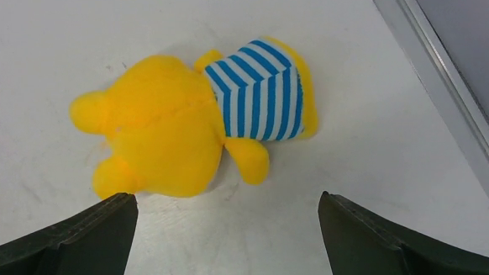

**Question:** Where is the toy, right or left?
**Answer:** Left.

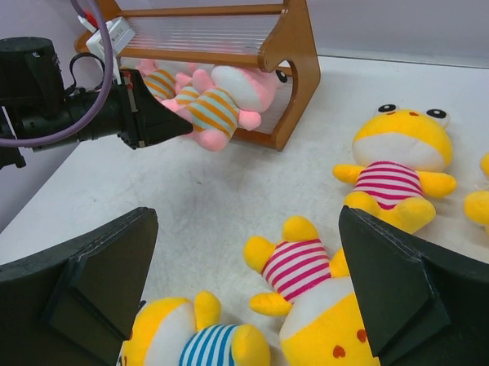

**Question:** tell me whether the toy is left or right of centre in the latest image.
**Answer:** Right.

